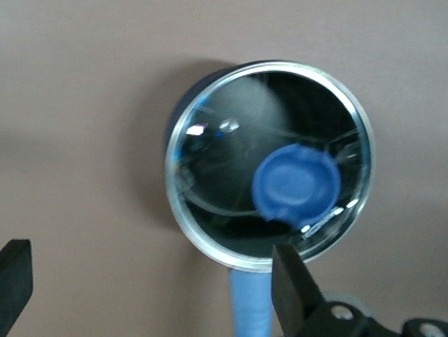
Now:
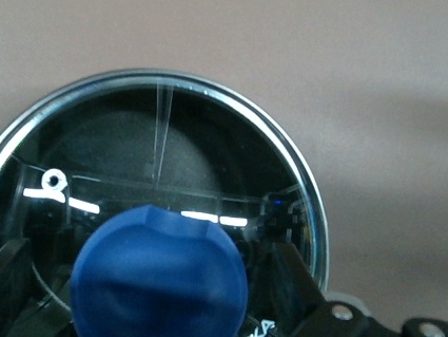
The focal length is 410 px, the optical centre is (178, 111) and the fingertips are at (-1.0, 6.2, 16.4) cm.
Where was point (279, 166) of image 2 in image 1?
[346, 122]
